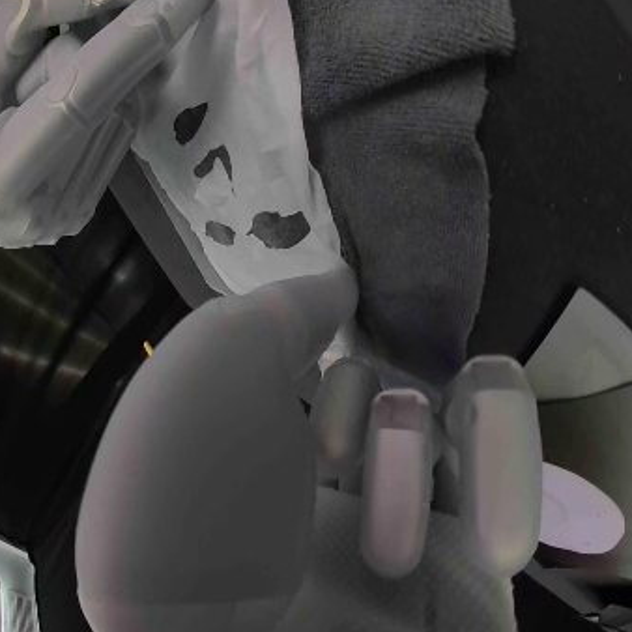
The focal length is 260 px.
Operator: Work out which of point (283, 253) and the mat at (401, 107) is closer to the camera.
Robot: Measured from the camera, the closer of point (283, 253) and the mat at (401, 107) is the mat at (401, 107).
Operator: Estimate how far from the lens point (262, 143) is.
Robot: Point (262, 143) lies at roughly 4.1 in from the camera.
Operator: Point (382, 296) vs point (470, 273), which is nearer the lens?
Robot: Point (382, 296) and point (470, 273) differ in depth, and the closer of them is point (470, 273).
Operator: I'd like the distance from the camera to point (399, 165).
Robot: From the viewpoint of this photo, point (399, 165) is 3.0 in away.
